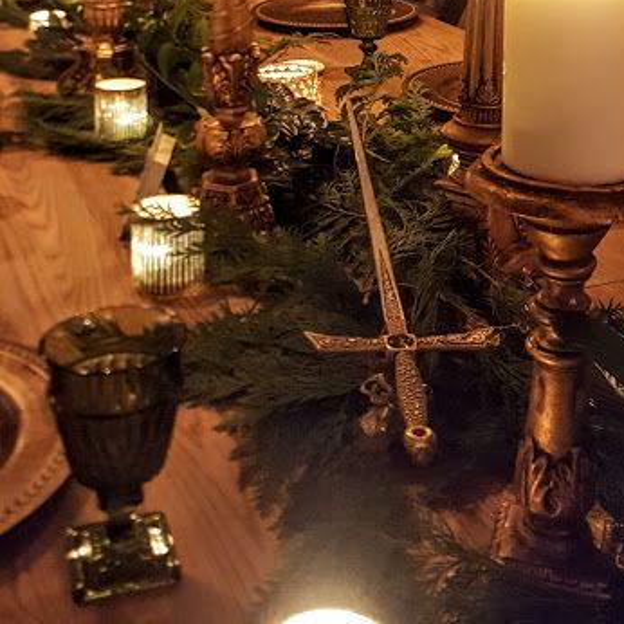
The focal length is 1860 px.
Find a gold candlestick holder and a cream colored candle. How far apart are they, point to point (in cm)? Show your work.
Gold candlestick holder: at (558, 367), depth ≈ 95.9 cm
Cream colored candle: at (576, 36), depth ≈ 93.0 cm
Difference in the image plane ≈ 16.9 cm
Depth difference = 95.9 - 93.0 = 2.9 cm
Total distance = sqrt(difference in the image plane^2 + depth difference^2) = sqrt(16.9^2 + 2.9^2) = 17.1 cm
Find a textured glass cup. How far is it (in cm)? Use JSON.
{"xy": [116, 439], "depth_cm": 101.2}
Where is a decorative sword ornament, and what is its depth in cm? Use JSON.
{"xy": [397, 327], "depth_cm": 116.6}
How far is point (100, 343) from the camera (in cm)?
107.2
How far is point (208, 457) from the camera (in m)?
1.167
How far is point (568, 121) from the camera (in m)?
0.936
